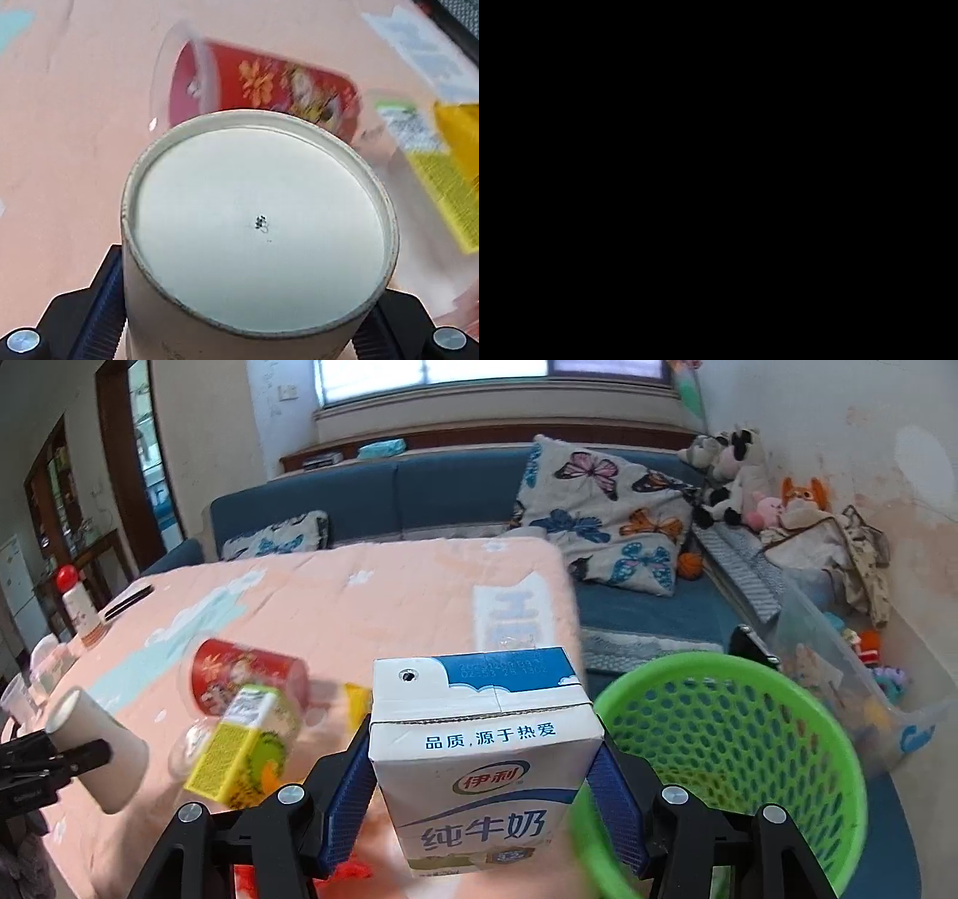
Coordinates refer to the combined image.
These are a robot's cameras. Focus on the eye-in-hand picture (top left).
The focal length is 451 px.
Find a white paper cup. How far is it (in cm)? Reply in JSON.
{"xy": [255, 265], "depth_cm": 7.8}
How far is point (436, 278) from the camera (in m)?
0.237
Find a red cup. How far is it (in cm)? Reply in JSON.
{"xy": [261, 89], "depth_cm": 23.1}
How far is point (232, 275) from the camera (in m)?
0.076
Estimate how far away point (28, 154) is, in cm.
26.0
